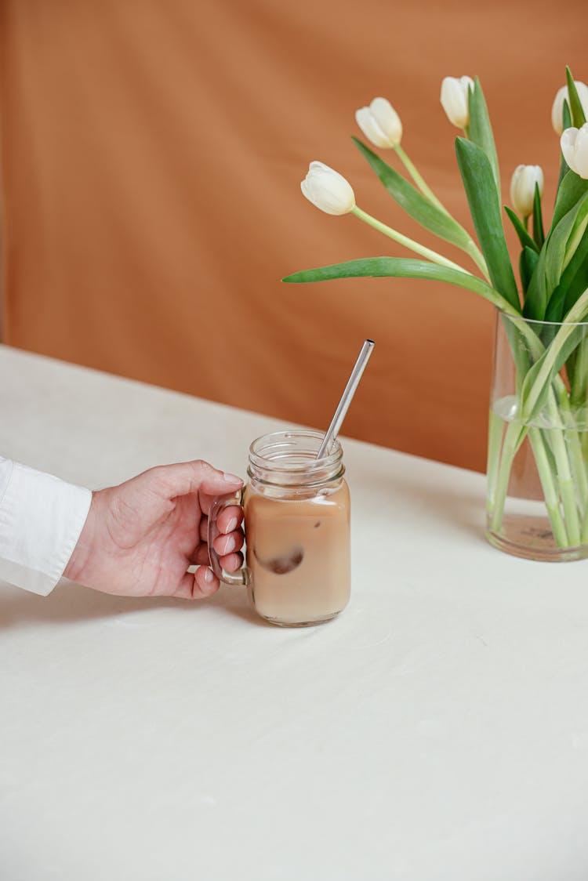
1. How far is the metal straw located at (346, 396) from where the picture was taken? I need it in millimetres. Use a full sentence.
The estimated depth of the metal straw located at (346, 396) from the camera is 1073mm.
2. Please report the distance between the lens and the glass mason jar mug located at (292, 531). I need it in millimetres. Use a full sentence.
Measured from the camera, the glass mason jar mug located at (292, 531) is 1045mm away.
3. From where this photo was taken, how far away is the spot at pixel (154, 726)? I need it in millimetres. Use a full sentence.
Along the camera's viewing axis, the spot at pixel (154, 726) is 978mm out.
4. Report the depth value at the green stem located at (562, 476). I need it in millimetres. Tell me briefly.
The green stem located at (562, 476) sits 1167mm from the camera.
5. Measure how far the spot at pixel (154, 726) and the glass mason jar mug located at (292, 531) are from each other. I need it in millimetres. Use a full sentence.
A string stretched from the spot at pixel (154, 726) to the glass mason jar mug located at (292, 531) would measure 162mm.
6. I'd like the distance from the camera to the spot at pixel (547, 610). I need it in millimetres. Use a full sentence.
By my estimate, the spot at pixel (547, 610) is 1112mm from the camera.
